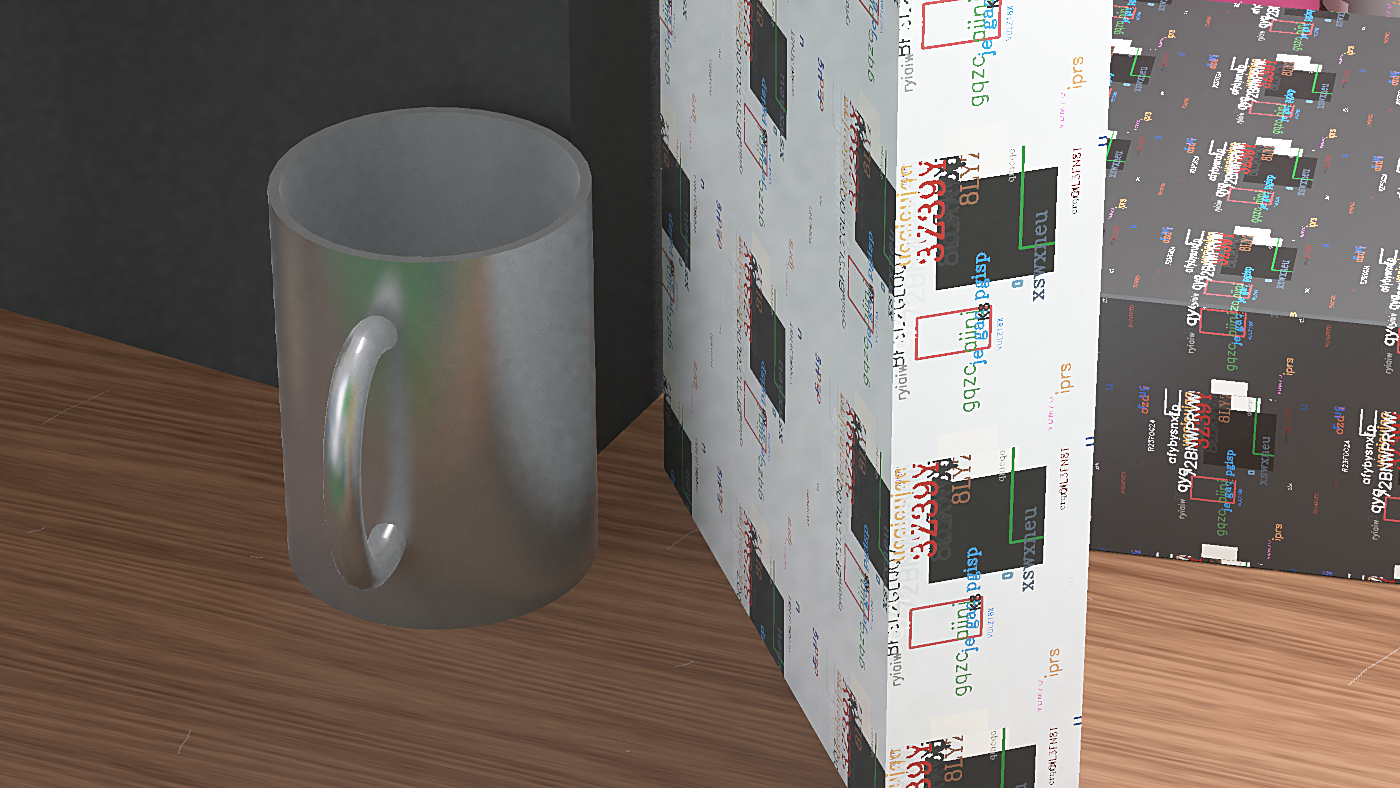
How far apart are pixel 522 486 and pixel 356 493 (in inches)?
2.40

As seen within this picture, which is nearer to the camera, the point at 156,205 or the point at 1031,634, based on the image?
the point at 1031,634

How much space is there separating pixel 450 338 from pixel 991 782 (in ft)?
0.60

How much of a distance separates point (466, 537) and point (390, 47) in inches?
5.57

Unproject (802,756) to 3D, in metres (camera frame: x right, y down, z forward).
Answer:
(0.026, 0.094, 1.259)

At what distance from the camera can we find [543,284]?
1270 mm

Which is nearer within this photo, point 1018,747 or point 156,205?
point 1018,747

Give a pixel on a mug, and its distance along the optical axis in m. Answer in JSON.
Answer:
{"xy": [436, 365], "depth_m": 1.268}

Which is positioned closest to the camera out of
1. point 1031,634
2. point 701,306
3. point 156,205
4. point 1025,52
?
point 1025,52

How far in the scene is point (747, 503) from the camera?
4.254 ft

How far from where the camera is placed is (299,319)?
1280mm

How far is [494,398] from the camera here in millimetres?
1277

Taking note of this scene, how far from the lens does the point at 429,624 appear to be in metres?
1.31

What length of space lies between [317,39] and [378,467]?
0.14 meters

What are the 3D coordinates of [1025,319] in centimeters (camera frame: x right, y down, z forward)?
(7.7, -1.8, 115.4)

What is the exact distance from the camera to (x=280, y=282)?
1.28m

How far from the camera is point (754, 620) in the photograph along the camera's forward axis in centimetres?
130.9

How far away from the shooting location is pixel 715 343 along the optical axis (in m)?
1.30
